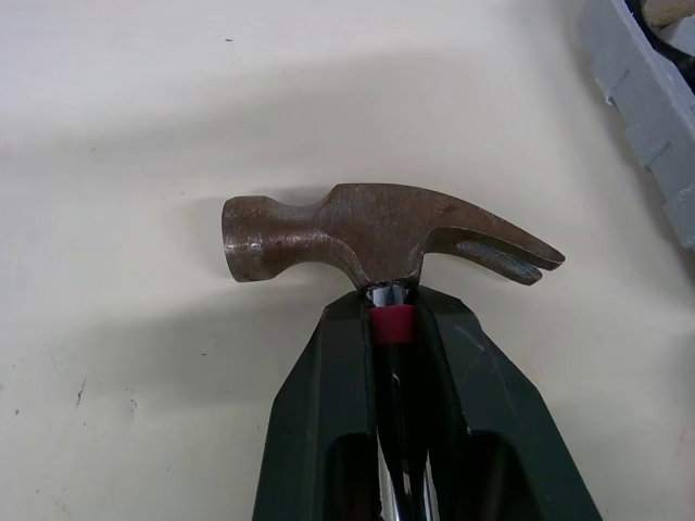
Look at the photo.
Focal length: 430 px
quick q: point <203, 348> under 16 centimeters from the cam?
Yes.

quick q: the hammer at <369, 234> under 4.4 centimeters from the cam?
No.

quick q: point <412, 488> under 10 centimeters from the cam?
Yes.

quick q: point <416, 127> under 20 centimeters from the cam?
Yes.

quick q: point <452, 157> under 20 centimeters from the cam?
Yes.

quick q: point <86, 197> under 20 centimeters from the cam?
Yes.

